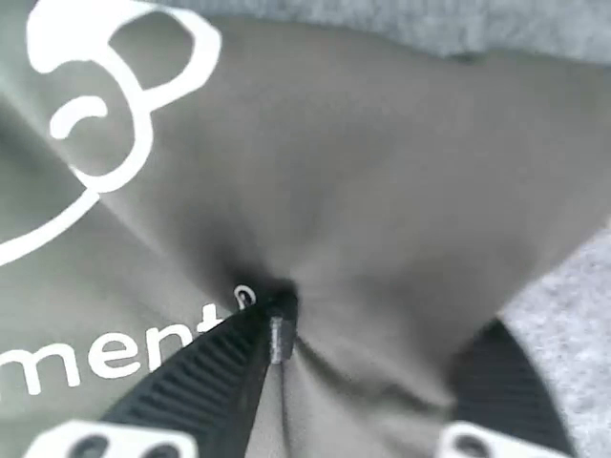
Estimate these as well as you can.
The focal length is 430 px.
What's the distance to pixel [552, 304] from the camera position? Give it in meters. approx. 0.118 m
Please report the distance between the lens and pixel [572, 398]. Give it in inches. approx. 5.4 in
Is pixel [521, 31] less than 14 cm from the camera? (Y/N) Y
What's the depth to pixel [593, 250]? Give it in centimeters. approx. 11.0 cm
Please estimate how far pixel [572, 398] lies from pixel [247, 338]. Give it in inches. approx. 4.2 in
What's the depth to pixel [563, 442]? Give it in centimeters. approx. 7.6 cm
